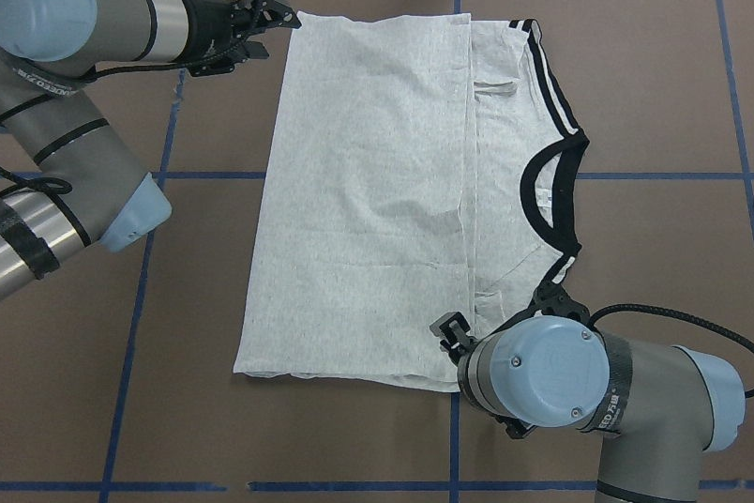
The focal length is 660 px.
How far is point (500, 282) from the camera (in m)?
0.84
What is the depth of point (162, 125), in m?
0.93
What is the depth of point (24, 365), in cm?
79.5
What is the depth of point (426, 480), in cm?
76.3
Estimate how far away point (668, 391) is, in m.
0.48
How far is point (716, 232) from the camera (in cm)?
87.4
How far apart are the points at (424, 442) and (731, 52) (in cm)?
71.5
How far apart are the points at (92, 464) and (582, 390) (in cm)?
62.0
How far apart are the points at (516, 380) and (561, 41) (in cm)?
67.3
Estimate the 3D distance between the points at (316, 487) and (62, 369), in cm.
34.6
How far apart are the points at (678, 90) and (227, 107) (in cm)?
64.7
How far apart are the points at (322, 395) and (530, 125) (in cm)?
45.9
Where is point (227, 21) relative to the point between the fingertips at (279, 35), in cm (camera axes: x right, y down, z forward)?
-1.5, 3.0, -13.4
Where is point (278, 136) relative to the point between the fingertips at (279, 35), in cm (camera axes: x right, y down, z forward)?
-3.3, 10.6, 10.5
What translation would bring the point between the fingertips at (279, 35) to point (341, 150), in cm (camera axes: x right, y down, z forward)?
5.9, 12.8, 9.0
